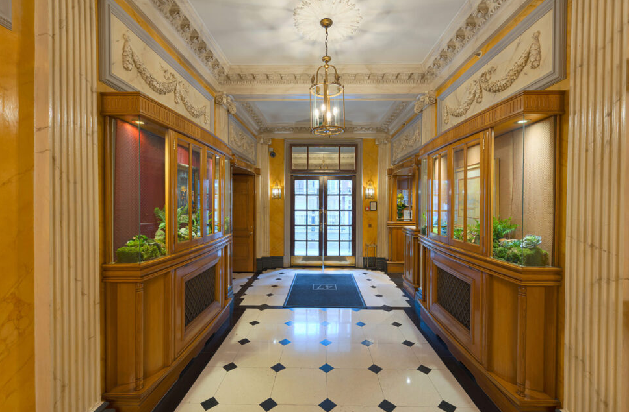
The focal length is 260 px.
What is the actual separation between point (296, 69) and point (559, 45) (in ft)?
10.9

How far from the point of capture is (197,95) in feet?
12.4

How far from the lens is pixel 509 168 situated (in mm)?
2489

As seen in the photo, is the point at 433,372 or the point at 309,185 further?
the point at 309,185

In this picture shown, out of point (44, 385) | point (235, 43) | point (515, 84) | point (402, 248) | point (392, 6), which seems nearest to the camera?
point (44, 385)

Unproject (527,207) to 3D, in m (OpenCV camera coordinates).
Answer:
(1.87, 0.02, 2.30)

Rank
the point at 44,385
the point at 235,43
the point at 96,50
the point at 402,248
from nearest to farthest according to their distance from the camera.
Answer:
1. the point at 44,385
2. the point at 96,50
3. the point at 235,43
4. the point at 402,248

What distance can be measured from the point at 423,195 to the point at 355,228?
3362mm

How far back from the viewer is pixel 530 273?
204cm

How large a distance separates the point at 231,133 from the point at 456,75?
3.97 m

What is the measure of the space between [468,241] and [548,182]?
884 millimetres

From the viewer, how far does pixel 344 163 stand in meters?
7.35

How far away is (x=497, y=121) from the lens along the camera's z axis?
7.49ft

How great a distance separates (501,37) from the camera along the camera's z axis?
2.68 m

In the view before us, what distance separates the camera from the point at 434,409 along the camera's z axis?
2.27 m

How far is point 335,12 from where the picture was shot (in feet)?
9.84

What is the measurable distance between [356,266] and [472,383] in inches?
185

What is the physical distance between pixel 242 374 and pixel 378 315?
7.55ft

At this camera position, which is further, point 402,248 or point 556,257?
point 402,248

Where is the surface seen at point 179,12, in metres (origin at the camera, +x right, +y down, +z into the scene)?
(-1.46, -2.09, 2.85)

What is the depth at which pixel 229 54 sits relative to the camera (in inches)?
157

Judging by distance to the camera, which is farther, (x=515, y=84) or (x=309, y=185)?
(x=309, y=185)

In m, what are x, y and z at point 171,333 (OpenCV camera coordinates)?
(-1.35, 1.21, 2.52)
